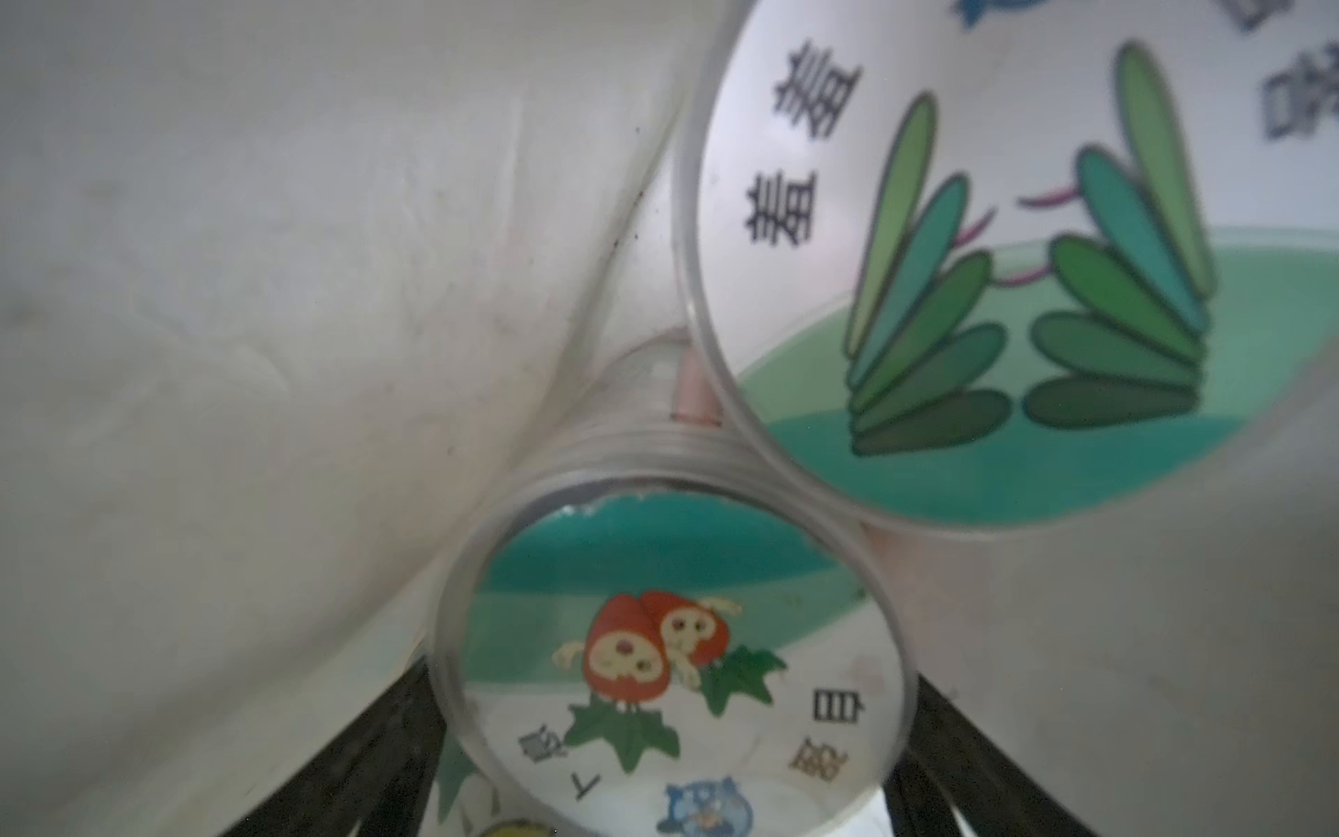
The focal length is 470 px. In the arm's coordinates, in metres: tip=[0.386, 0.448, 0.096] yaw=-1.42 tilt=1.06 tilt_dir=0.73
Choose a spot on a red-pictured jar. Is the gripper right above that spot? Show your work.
Red-pictured jar: at (674, 653)
Where the gripper would land: (664, 682)
Gap right in the image: about 0.018 m
Gap up in the image: about 0.007 m
Image right, in the arm's axes = (cos(yaw), sin(yaw)) = (cos(-1.42), sin(-1.42)) = (0.150, -0.989)
Image up, in the arm's axes = (-sin(yaw), cos(yaw)) = (0.989, 0.150)
Move = gap right * image right + gap up * image up = 0.018 * (0.150, -0.989) + 0.007 * (0.989, 0.150) = (0.010, -0.017) m
Goal = tip + move = (0.386, 0.448) + (0.010, -0.017) = (0.396, 0.431) m
Length of the move = sqrt(0.010^2 + (-0.017)^2) = 0.01972 m
Lined up (within 0.02 m)? 0.01972 < 0.02, so yes
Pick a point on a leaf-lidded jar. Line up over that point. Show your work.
Leaf-lidded jar: at (1015, 253)
Where the gripper would land: (664, 682)
Gap right in the image: about 0.071 m
Gap up in the image: about 0.050 m
Image right, in the arm's axes = (cos(yaw), sin(yaw)) = (cos(-1.42), sin(-1.42)) = (0.150, -0.989)
Image up, in the arm's axes = (-sin(yaw), cos(yaw)) = (0.989, 0.150)
Move = gap right * image right + gap up * image up = 0.071 * (0.150, -0.989) + 0.050 * (0.989, 0.150) = (0.060, -0.063) m
Goal = tip + move = (0.386, 0.448) + (0.060, -0.063) = (0.446, 0.385) m
Length of the move = sqrt(0.060^2 + (-0.063)^2) = 0.087 m
Lined up already (within 0.02 m)? 0.087 >= 0.02, so no
